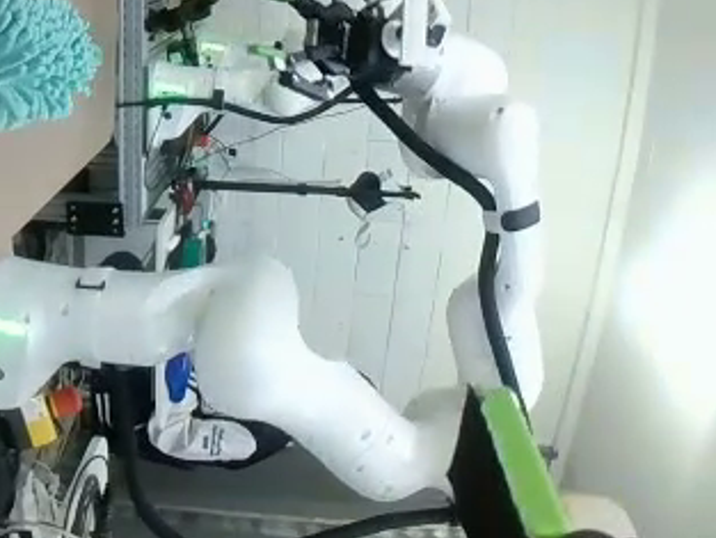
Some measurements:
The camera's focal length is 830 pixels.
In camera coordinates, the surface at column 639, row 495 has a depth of 3.5 m.
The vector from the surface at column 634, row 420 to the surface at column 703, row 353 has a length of 0.6 m.
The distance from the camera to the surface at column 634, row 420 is 3.6 m.
